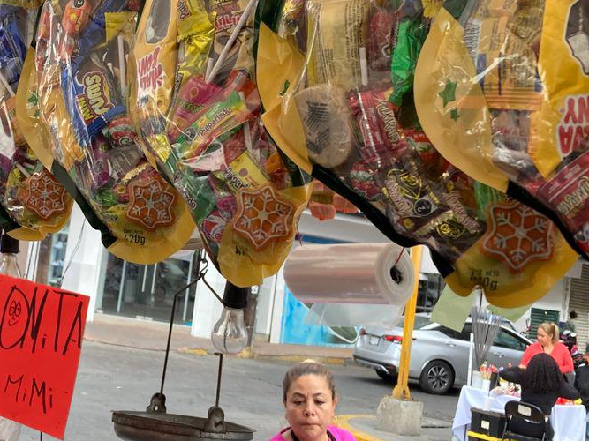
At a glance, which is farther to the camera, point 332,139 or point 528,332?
point 528,332

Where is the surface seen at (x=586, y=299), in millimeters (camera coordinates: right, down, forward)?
(6520, 1753, 25145)

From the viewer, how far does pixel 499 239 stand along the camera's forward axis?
3.95 feet

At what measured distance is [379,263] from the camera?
2.45m

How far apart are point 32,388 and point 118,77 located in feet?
4.24

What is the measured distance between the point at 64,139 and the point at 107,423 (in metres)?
9.33

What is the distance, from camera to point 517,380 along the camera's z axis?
1168 centimetres

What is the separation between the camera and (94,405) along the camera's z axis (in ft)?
37.4

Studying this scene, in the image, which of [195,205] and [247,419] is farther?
[247,419]

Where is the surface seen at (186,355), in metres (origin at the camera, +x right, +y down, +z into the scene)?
(-1.85, 2.32, 18.35)

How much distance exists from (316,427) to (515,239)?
2.77 meters

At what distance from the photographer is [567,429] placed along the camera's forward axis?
38.4 feet

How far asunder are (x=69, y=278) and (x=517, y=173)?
858 inches

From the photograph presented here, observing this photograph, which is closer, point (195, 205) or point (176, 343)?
point (195, 205)

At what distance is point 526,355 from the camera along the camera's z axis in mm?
11790

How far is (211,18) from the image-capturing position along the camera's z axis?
1365 millimetres

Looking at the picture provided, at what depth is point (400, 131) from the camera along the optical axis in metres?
1.17

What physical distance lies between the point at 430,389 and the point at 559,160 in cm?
1702

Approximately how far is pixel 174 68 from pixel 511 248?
48 cm

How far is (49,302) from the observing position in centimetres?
260

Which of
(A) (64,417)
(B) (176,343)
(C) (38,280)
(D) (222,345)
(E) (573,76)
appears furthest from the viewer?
(B) (176,343)

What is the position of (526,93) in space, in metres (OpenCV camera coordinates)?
(0.22, -0.12, 1.03)

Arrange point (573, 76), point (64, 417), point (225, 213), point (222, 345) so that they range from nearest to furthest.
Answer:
point (573, 76)
point (225, 213)
point (222, 345)
point (64, 417)
